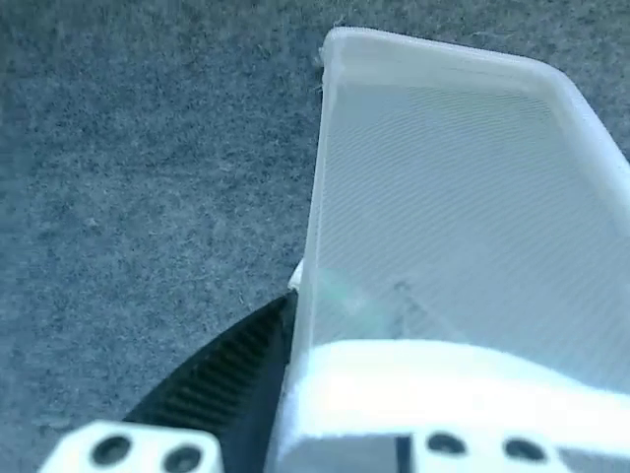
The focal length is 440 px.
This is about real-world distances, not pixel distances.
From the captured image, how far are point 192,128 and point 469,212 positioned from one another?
0.527ft

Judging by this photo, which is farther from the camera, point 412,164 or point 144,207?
point 144,207

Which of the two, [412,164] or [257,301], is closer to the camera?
[412,164]

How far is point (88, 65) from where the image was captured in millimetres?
259

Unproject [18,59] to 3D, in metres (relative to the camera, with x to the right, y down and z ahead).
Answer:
(-0.177, -0.106, 0.263)

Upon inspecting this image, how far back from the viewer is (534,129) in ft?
0.732

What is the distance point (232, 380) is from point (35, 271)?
0.244 metres

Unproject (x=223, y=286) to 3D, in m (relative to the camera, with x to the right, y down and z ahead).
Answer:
(-0.057, 0.029, 0.274)

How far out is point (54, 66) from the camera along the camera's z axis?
0.262 metres

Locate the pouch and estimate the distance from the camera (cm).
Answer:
(453, 217), 20.1 cm

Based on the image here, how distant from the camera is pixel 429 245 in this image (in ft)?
0.636

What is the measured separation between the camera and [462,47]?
233 millimetres

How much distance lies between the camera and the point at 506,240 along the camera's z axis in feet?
0.648

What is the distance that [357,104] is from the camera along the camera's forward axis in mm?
227

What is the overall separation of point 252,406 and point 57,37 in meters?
0.264

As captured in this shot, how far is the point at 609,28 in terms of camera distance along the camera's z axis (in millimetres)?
226

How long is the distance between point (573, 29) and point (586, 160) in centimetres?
7.0
